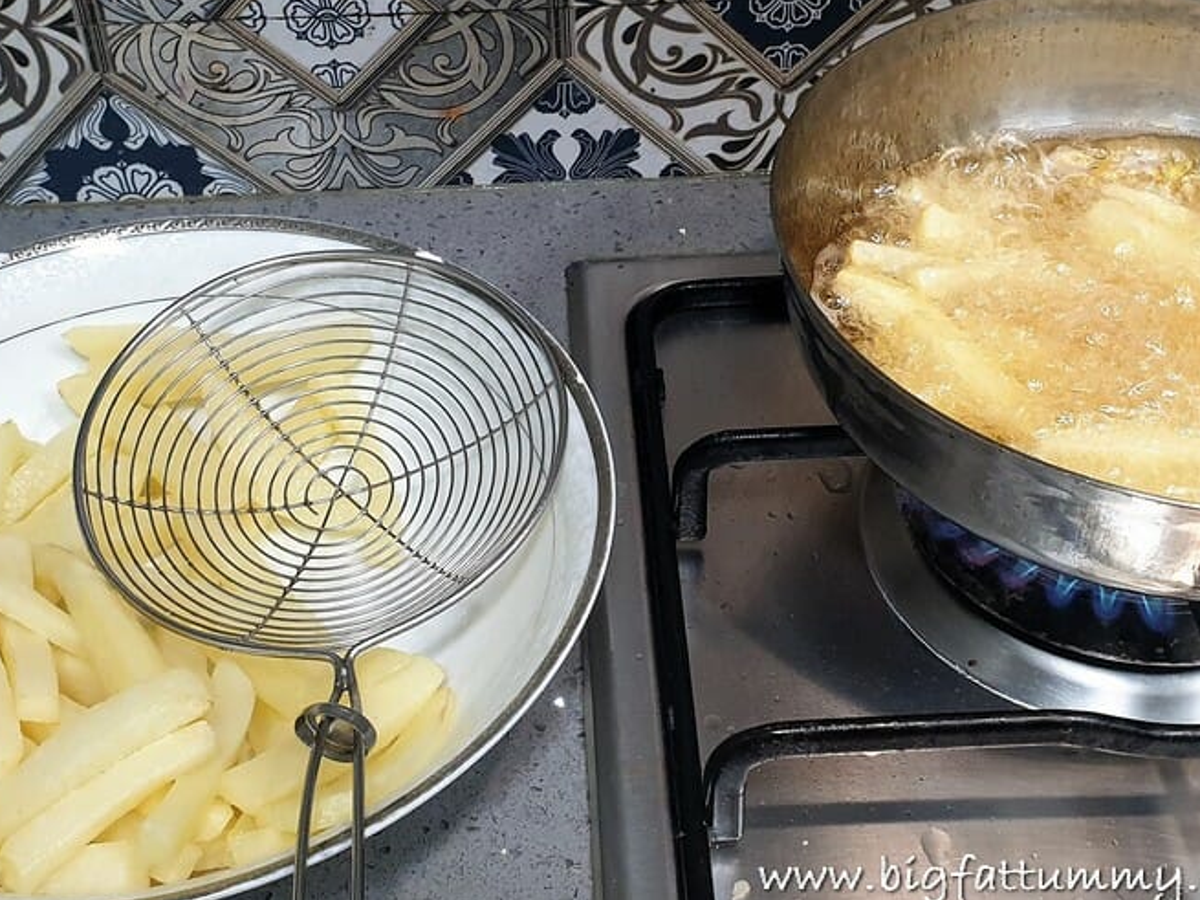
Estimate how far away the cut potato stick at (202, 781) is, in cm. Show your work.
Opposite edges: (244, 672), (148, 874)
Actual span ≈ 8.9 cm
Span in the image = √((244 - 148)² + (874 - 672)²) = 224 px
Focal length ≈ 1410 px
Depth = focal length · actual span / span in the image = 1410 · 8.9 / 224 = 56.0 cm
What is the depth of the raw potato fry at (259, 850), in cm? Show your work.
Opposite edges: (226, 852), (293, 841)
Actual span ≈ 2.7 cm
Span in the image = √((293 - 226)² + (852 - 841)²) = 68 px
Depth = focal length · actual span / span in the image = 1410 · 2.7 / 68 = 56.0 cm
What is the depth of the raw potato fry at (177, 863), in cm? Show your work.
Opposite edges: (155, 883), (200, 849)
Actual span ≈ 2.2 cm
Span in the image = √((200 - 155)² + (883 - 849)²) = 56 px
Depth = focal length · actual span / span in the image = 1410 · 2.2 / 56 = 55.4 cm
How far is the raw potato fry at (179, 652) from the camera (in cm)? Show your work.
Opposite edges: (150, 629), (207, 678)
Actual span ≈ 3.3 cm
Span in the image = √((207 - 150)² + (678 - 629)²) = 75 px
Depth = focal length · actual span / span in the image = 1410 · 3.3 / 75 = 62.0 cm
